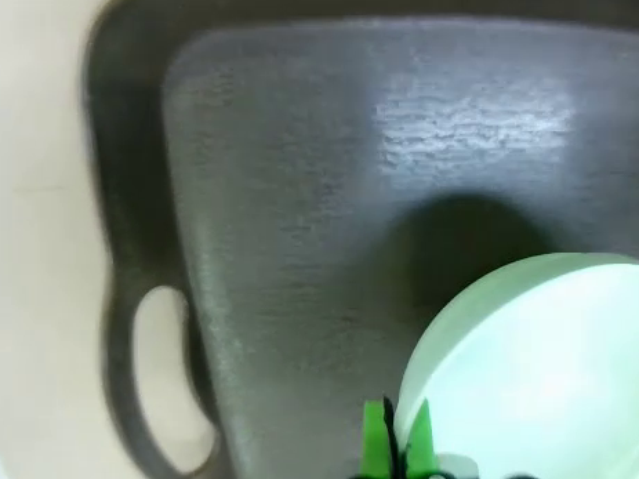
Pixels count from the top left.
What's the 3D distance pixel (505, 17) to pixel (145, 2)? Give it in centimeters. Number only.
12.6
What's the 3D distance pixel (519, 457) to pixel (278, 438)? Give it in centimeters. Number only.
10.7
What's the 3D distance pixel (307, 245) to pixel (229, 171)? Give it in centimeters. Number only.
3.9
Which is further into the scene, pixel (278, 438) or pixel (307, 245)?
pixel (278, 438)
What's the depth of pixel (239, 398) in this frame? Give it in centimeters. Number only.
20.4
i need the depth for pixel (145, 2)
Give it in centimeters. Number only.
14.5
